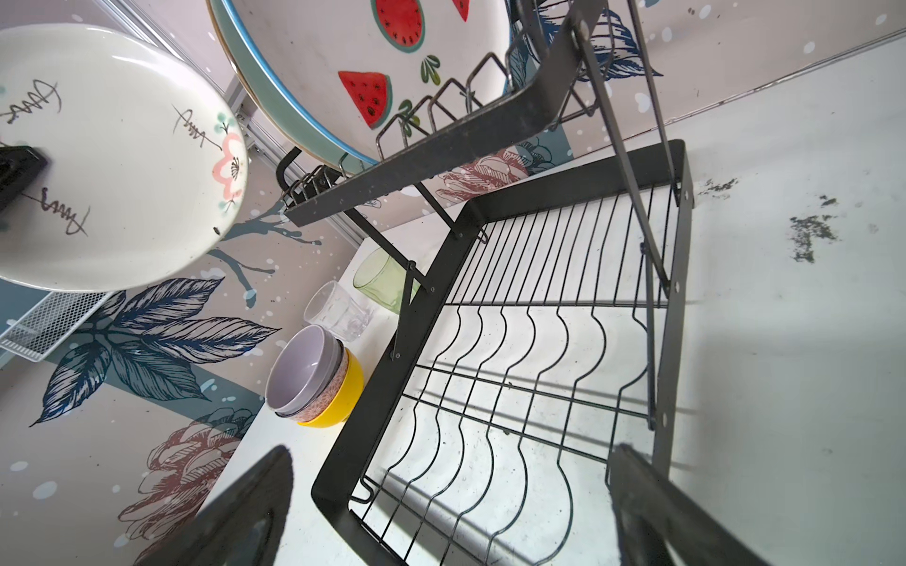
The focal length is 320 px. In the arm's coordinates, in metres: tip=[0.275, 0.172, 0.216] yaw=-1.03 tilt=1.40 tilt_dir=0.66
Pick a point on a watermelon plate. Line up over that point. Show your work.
Watermelon plate: pixel (343, 59)
Going straight down, the gripper lands: below the image
Error right in the image ≈ -0.004 m
Error up in the image ≈ 0.175 m
Image right, in the arm's axes = (cos(yaw), sin(yaw)) = (cos(-1.03), sin(-1.03)) = (0.515, -0.857)
Image up, in the arm's axes = (-sin(yaw), cos(yaw)) = (0.857, 0.515)
Move = error right · image right + error up · image up = -0.004 · (0.515, -0.857) + 0.175 · (0.857, 0.515) = (0.148, 0.094) m
Goal = tip + move = (0.275, 0.172) + (0.148, 0.094) = (0.423, 0.266) m
Length of the move = √(0.148² + 0.094²) = 0.175 m
Lined up before moving (within 0.02 m)? 0.175 ≥ 0.02, so no
